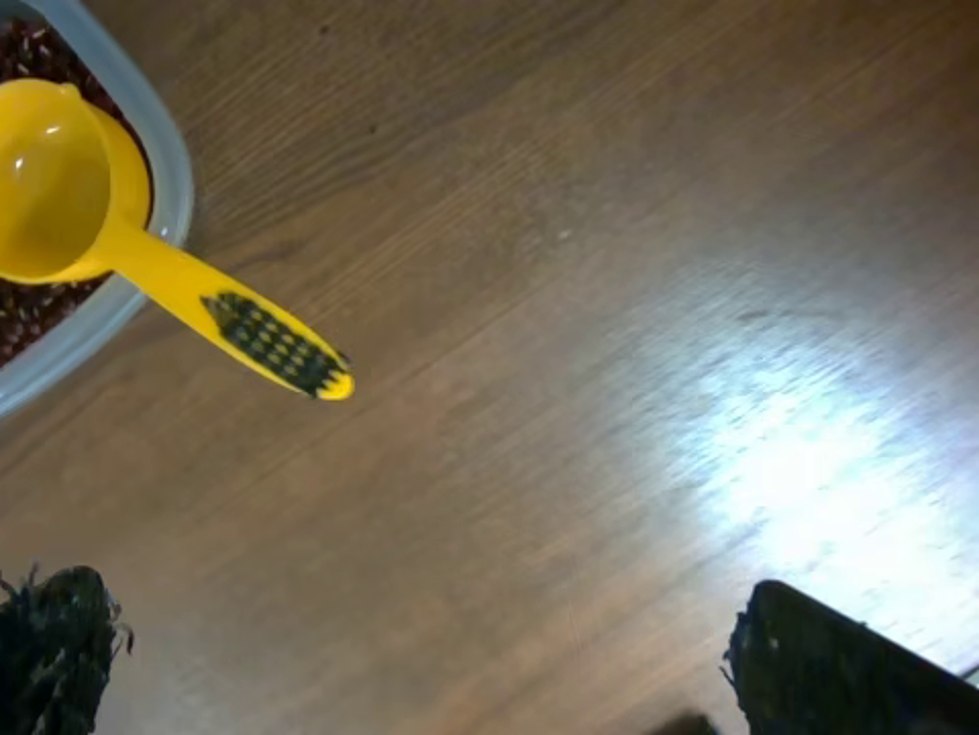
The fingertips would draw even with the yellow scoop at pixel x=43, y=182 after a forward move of 163mm.
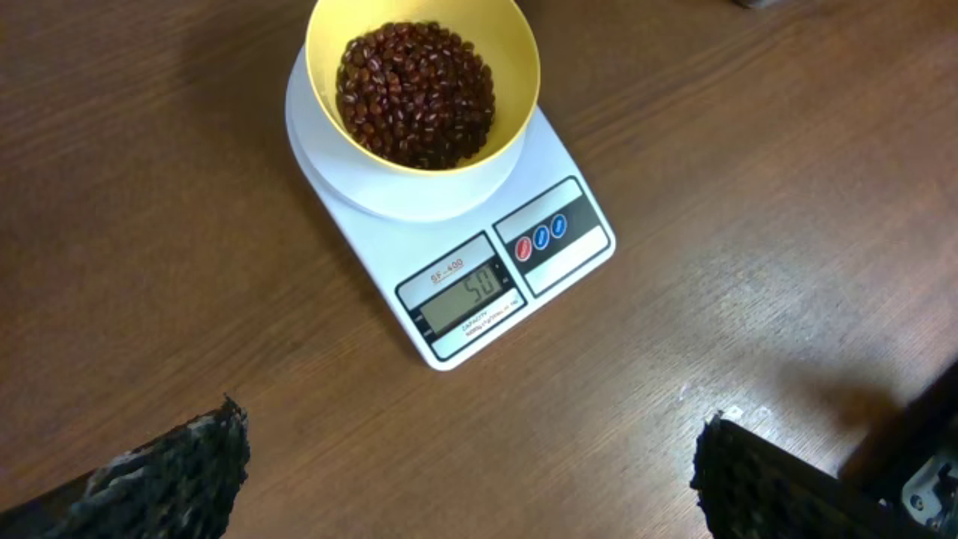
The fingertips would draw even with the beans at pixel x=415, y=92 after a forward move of 223mm.
